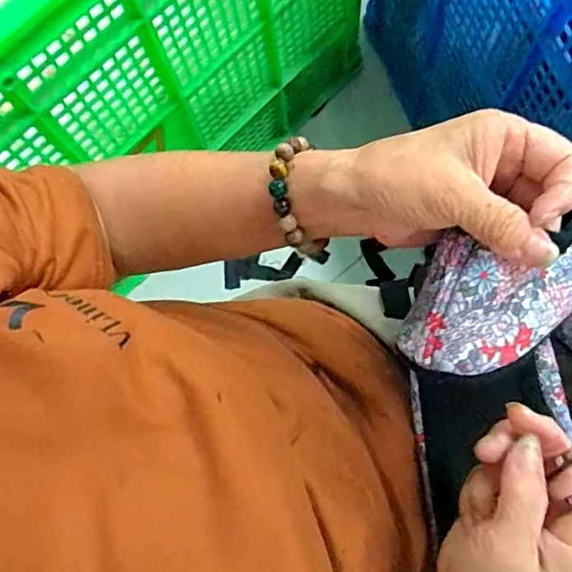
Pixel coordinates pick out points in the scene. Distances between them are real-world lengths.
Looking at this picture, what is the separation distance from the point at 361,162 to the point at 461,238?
6.2 cm

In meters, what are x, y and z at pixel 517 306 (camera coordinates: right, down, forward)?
(0.117, 0.010, 0.269)

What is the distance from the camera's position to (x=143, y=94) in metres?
0.653

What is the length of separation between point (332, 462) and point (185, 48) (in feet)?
1.746

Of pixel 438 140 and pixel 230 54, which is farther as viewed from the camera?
pixel 230 54

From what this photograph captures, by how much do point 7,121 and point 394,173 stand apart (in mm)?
428

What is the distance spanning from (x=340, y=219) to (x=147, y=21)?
392 millimetres

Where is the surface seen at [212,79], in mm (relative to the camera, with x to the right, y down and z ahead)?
(-92, -266, 735)

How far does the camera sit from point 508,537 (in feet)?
0.780

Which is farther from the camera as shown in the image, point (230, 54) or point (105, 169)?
point (230, 54)

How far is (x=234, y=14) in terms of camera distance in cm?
67.7

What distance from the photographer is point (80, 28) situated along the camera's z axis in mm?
532

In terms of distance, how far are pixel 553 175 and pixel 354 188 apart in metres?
0.092

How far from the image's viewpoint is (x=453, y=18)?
0.716 meters

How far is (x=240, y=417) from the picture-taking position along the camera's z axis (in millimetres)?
239

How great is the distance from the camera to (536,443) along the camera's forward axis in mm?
253

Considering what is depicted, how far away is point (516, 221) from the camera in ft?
0.796

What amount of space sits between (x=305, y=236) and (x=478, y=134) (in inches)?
4.12

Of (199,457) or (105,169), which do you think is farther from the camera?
(105,169)

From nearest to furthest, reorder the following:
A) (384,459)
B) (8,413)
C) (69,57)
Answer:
(8,413)
(384,459)
(69,57)

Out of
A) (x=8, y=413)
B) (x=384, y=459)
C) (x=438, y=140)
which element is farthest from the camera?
(x=384, y=459)

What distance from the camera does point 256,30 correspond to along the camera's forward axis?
2.396ft

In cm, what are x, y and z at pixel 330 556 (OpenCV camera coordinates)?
(2.2, 13.3, 26.7)
